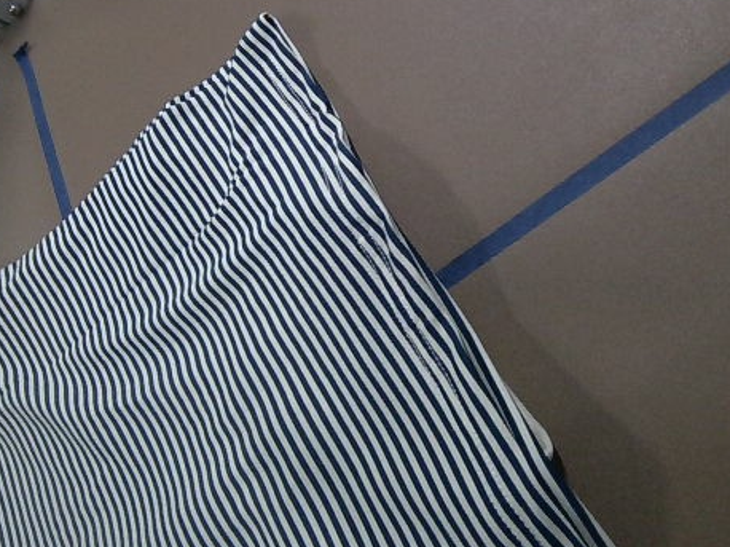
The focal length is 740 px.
Comparing how far the spot at column 381, row 259 and the spot at column 469, row 543 are from the camera, the nearer is the spot at column 469, row 543.
As the crow flies, the spot at column 469, row 543 to the spot at column 557, row 388 is 7 cm.
The z-distance from the camera to the spot at column 56, row 375 is 44 cm.
In the real scene, the spot at column 381, row 259 and the spot at column 515, row 287 are separated by 6 cm, point to point.
From where the picture was taken, the spot at column 557, row 388 is about 29 cm away.
The spot at column 515, row 287 is at a depth of 31 cm.
